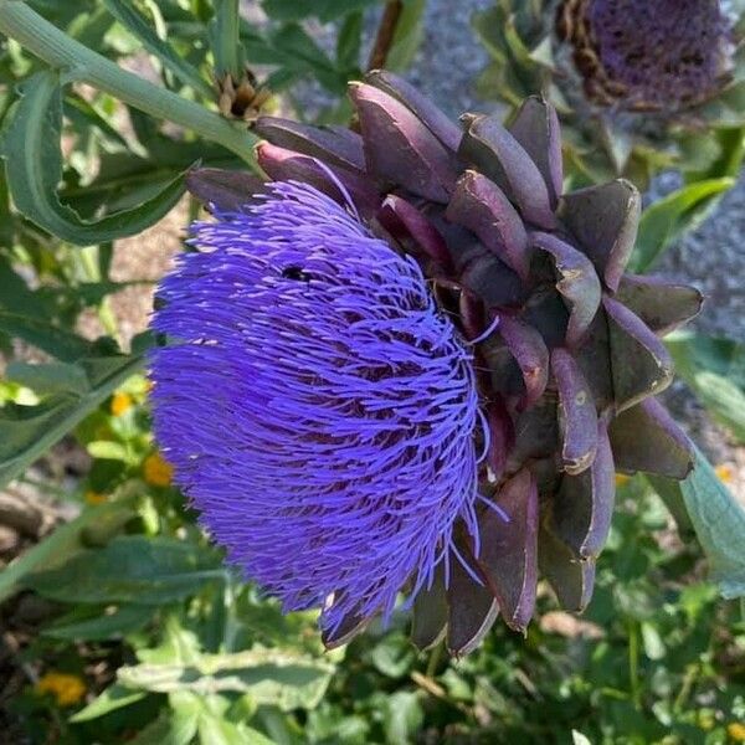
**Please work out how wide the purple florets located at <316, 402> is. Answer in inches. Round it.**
It measures about 4 in.

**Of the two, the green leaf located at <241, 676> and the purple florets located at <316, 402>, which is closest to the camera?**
Closer: the purple florets

